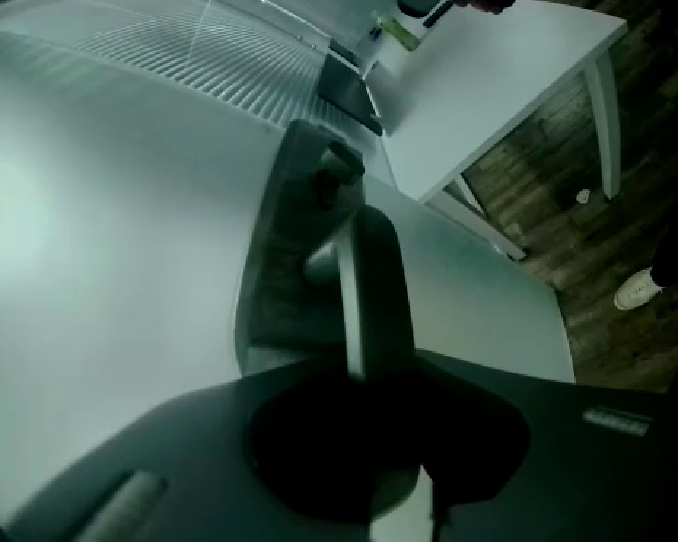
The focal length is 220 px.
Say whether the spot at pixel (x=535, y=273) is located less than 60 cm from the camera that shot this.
nope
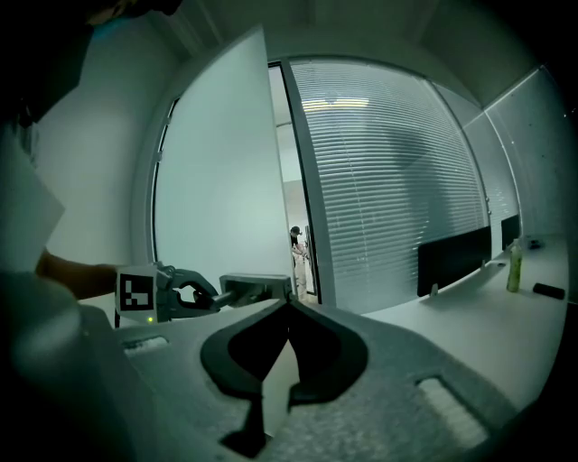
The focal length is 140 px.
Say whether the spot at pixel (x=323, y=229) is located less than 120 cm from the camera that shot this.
yep
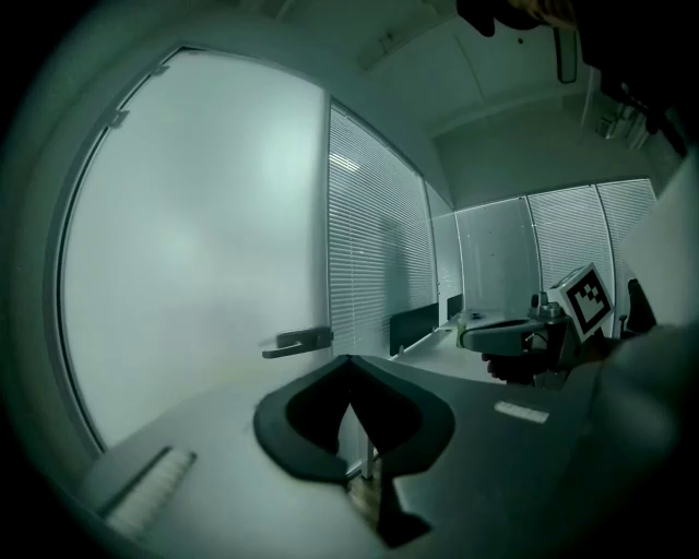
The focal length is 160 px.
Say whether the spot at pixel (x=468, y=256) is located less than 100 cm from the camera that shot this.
nope
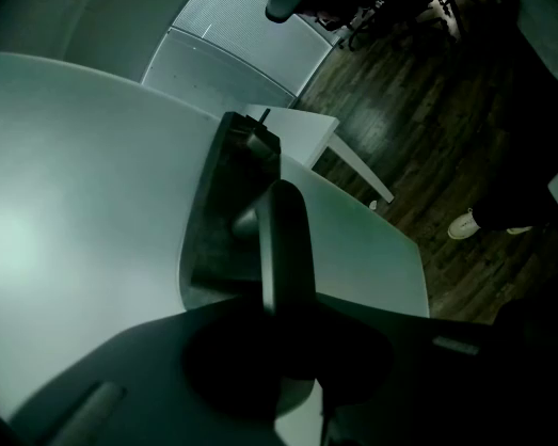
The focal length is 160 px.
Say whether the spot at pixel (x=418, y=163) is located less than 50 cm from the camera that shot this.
nope
